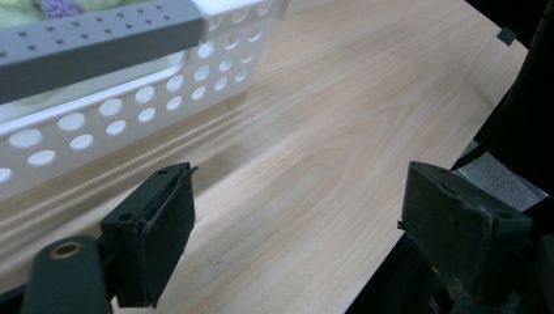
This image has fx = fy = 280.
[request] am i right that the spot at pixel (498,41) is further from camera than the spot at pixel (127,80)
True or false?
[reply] True
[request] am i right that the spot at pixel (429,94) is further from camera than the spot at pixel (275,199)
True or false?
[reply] True
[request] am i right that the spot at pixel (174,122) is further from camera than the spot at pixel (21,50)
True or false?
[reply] True
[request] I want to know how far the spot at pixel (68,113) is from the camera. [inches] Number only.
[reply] 4.0
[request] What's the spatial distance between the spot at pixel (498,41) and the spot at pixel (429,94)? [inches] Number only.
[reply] 8.9
